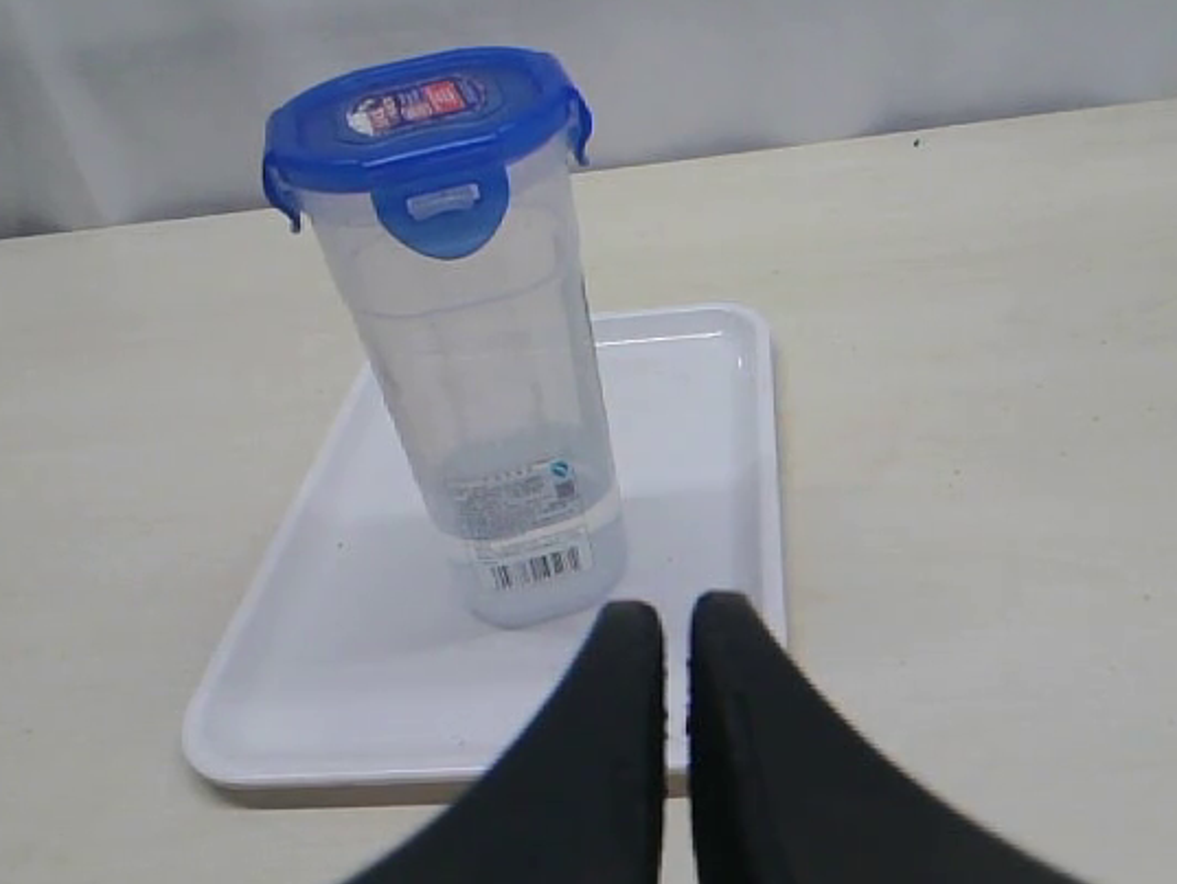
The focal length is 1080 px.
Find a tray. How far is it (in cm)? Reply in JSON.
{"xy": [353, 674], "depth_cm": 37.7}
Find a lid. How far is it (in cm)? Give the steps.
Pixel: (426, 117)
Opposite edges: (265, 165), (578, 89)
Size in the image = √((578 − 265)² + (165 − 89)²) = 322 px
Physical size ≈ 8.2 cm
Depth = focal length × physical size ÷ size in the image = 1080 × 8.2 ÷ 322 = 27.5 cm
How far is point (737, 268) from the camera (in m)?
0.587
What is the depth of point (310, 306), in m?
0.623
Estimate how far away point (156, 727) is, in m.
0.374
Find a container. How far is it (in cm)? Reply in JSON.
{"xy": [426, 165], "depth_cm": 26.1}
